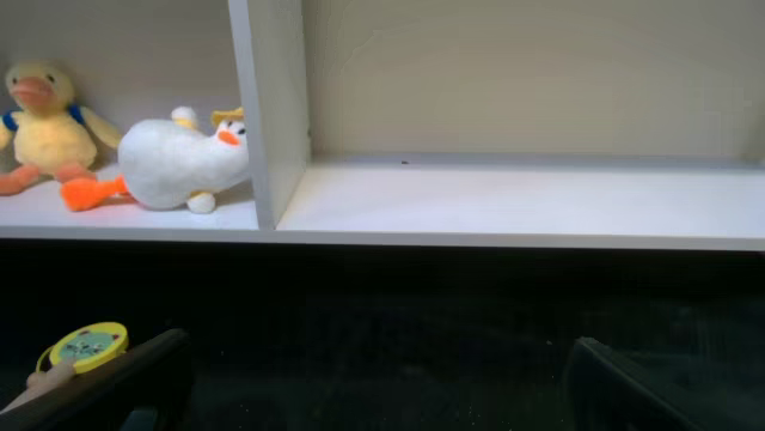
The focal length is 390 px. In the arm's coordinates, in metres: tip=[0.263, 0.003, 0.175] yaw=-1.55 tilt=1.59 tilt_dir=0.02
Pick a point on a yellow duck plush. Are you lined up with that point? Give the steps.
Yellow duck plush: pixel (51, 123)
Where the gripper would land if lowered vertically: below the picture
Error right in the picture ≈ -0.312 m
Error up in the picture ≈ 0.285 m
Picture right, in the arm's axes = (cos(yaw), sin(yaw)) = (cos(-1.55), sin(-1.55)) = (0.021, -1.000)
Picture up, in the arm's axes = (-sin(yaw), cos(yaw)) = (1.000, 0.021)
Move = error right × picture right + error up × picture up = -0.312 × (0.021, -1.000) + 0.285 × (1.000, 0.021) = (0.278, 0.318) m
Target = tip + move = (0.263, 0.003) + (0.278, 0.318) = (0.541, 0.321) m
Distance to move = √(0.278² + 0.318²) = 0.422 m
Lined up (within 0.02 m)? 0.422 ≥ 0.02, so no
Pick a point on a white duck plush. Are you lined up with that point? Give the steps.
White duck plush: pixel (182, 165)
Where the gripper would land if lowered vertically: below the picture
Error right in the picture ≈ -0.157 m
Error up in the picture ≈ 0.209 m
Picture right, in the arm's axes = (cos(yaw), sin(yaw)) = (cos(-1.55), sin(-1.55)) = (0.021, -1.000)
Picture up, in the arm's axes = (-sin(yaw), cos(yaw)) = (1.000, 0.021)
Move = error right × picture right + error up × picture up = -0.157 × (0.021, -1.000) + 0.209 × (1.000, 0.021) = (0.206, 0.161) m
Target = tip + move = (0.263, 0.003) + (0.206, 0.161) = (0.469, 0.164) m
Distance to move = √(0.206² + 0.161²) = 0.261 m
Lined up (within 0.02 m)? 0.261 ≥ 0.02, so no
